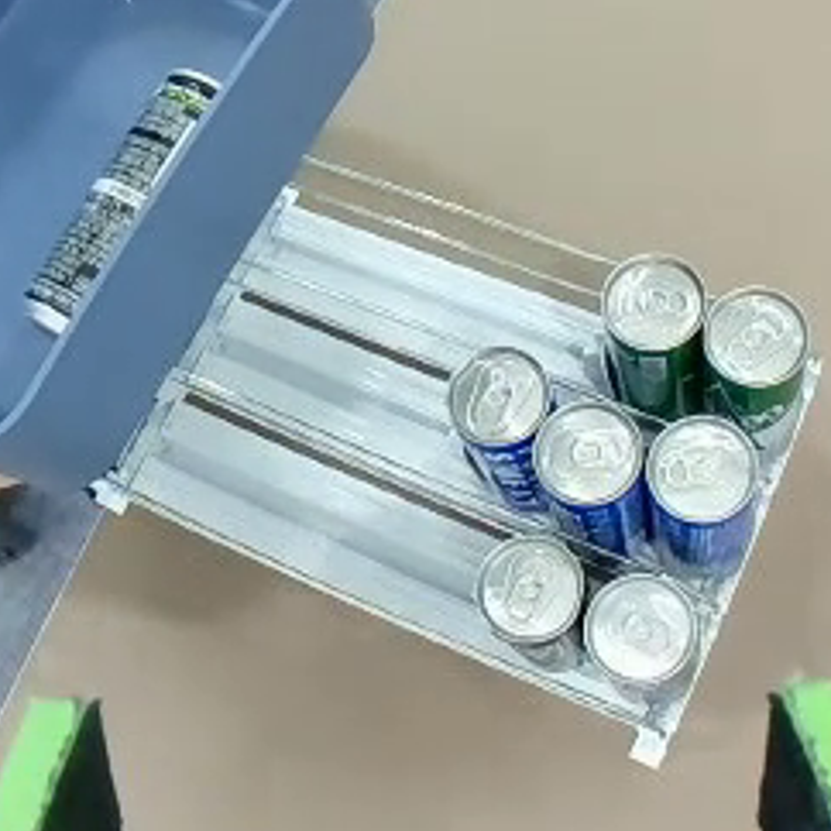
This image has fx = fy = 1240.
1. With 12 o'clock as straight ahead, which is closer to the direction of the blue beverage can seen at (592, 441) for a viewer in front of the camera looking back at it: 3 o'clock or 9 o'clock?
9 o'clock
2. With the camera held level facing south, which way from centre lies the blue beverage can seen at (592, 441), west or east?
west
